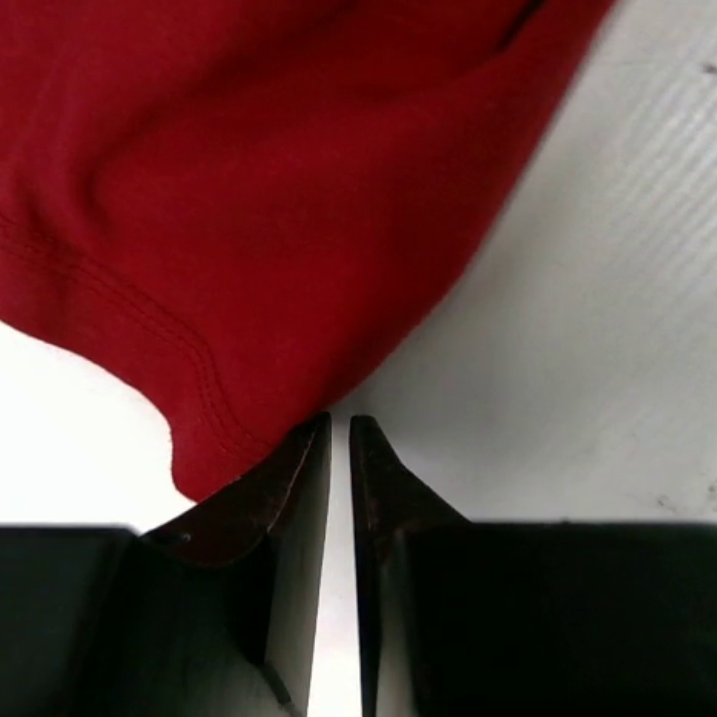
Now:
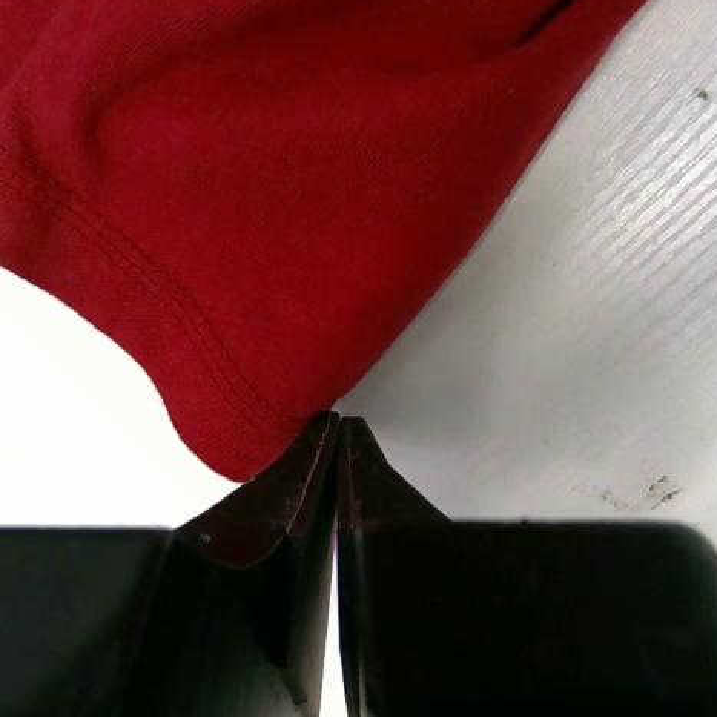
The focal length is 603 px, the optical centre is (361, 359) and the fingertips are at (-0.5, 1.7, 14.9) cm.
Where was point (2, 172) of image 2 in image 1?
[14, 245]
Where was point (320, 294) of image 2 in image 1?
[324, 324]
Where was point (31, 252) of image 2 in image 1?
[51, 317]
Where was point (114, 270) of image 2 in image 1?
[132, 325]
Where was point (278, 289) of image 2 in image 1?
[285, 328]
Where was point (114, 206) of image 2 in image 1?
[124, 263]
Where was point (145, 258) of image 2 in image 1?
[160, 310]
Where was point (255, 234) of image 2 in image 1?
[258, 275]
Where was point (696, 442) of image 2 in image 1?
out of view
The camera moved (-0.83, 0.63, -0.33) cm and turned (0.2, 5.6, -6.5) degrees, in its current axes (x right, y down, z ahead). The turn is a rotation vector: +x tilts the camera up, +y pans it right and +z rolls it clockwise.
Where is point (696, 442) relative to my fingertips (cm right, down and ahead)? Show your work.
Same point in image 1: out of view, so can't triangulate
Depth by eye ~ 13.0 cm
Right of the camera = (x - centre x) * depth / focal length = (696 - 361) * 13.0 / 603 = 7.2 cm
Down from the camera = (y - centre y) * depth / focal length = (442 - 359) * 13.0 / 603 = 1.8 cm
From the fingertips = (right, down, depth) - fingertips = (7.2, 1.8, 13.0) - (-0.5, 1.7, 14.9) = (7.7, 0.1, -1.9) cm
If I closed now, would that point be between the fingertips? no
